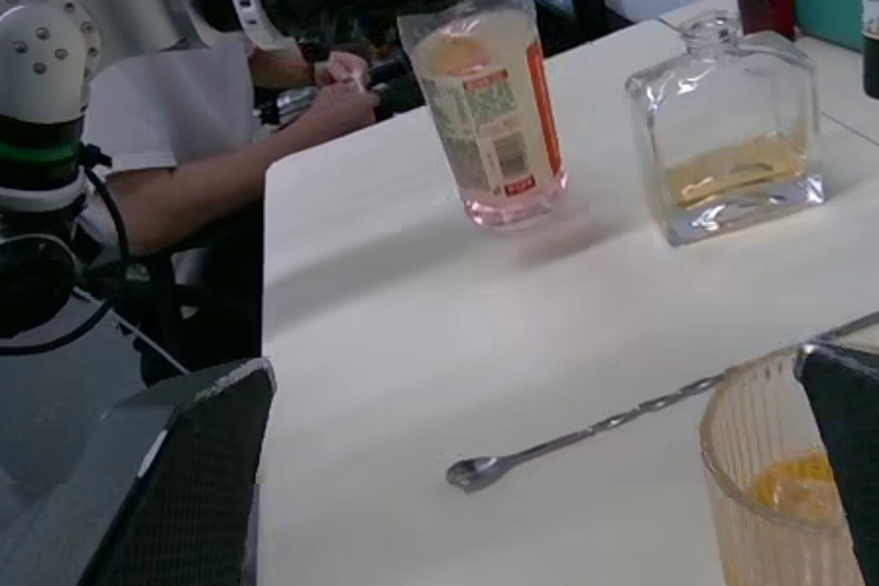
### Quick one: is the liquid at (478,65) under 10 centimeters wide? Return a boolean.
True

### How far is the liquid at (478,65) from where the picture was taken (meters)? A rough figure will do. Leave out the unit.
0.41

